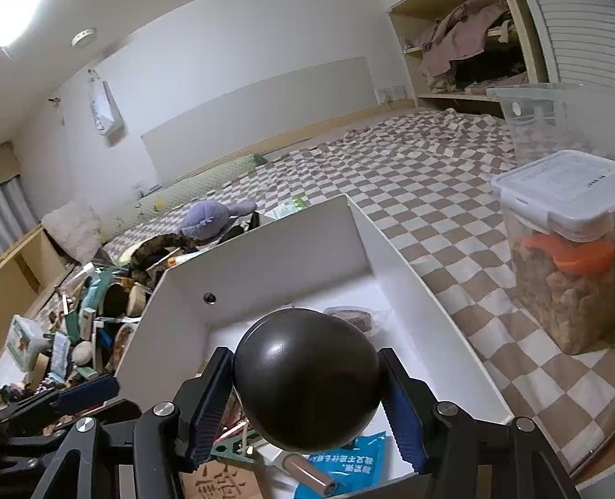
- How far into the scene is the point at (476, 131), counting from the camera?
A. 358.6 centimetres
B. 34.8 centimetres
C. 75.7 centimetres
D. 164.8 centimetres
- C.
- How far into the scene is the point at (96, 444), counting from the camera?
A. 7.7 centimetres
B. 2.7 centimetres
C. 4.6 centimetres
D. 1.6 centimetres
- C.
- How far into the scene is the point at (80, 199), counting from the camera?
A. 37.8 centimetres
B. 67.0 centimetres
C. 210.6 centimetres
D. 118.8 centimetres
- D.
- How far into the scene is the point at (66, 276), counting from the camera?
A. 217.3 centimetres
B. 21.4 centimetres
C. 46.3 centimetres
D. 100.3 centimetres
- D.
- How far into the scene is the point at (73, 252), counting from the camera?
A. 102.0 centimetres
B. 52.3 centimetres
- A.
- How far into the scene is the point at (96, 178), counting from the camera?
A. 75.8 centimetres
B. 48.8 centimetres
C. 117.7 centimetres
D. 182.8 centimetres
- C.
